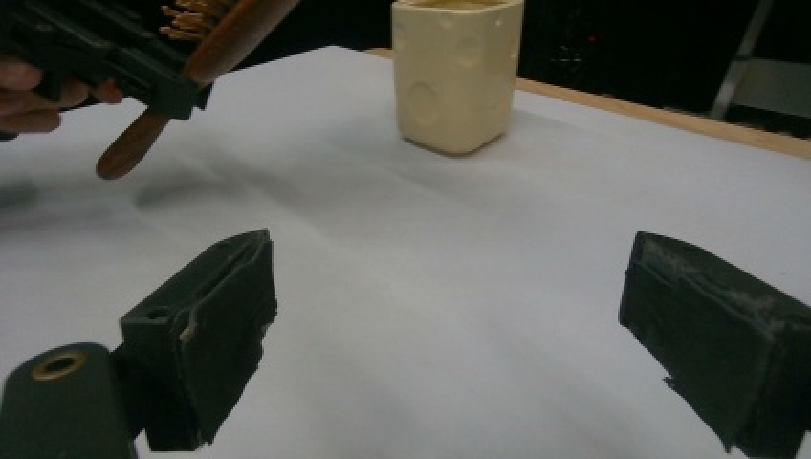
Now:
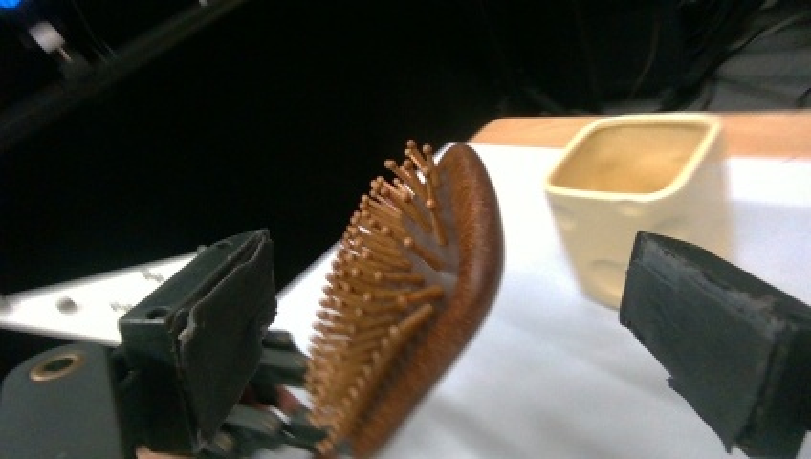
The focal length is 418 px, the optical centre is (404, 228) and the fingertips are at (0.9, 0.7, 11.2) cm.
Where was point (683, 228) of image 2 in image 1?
[479, 53]
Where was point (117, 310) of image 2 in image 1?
out of view
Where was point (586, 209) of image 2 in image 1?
[417, 24]
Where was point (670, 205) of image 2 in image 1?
[476, 24]
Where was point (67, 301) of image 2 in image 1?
out of view
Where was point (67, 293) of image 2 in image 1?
out of view
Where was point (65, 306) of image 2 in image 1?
out of view
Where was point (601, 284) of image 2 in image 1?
[411, 112]
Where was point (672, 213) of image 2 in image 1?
[475, 32]
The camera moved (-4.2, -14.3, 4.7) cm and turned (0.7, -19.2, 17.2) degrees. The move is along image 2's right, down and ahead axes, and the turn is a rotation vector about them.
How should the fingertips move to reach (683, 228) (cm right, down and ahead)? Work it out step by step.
Match in image 1: (479, 53)
Lens distortion: small
With the camera's turn undone = (479, 53) rotated by (-0.7, 19.2, -17.2) degrees = (572, 3)
Shift in y = 3 - 228 = -225 px
Pixels from centre = 3 - 228 = -225 px
Depth = (focal length * move down - pixels from centre * move ahead) / shift = (418 * (-14.3) - (-225) * 4.7) / (-225) = (-5977.4 - (-1057.5)) / (-225) = -4919.9 / (-225) = 21.9 cm
Right of the camera: about 14.8 cm
Down from the camera: about 0.0 cm
Offset = (right, down, depth) - fingertips = (14.8, 0.0, 21.9) - (0.9, 0.7, 11.2) = (13.9, -0.7, 10.7) cm
Would closing now pinch that exact spot? no
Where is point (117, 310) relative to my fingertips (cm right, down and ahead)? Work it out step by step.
Match in image 1: out of view, so can't triangulate
Estimated depth: about 18.2 cm
Right of the camera: about -12.7 cm
Down from the camera: about 3.6 cm
Offset = (right, down, depth) - fingertips = (-12.7, 3.6, 18.2) - (0.9, 0.7, 11.2) = (-13.6, 2.9, 7.0) cm
Would closing now pinch that exact spot? no
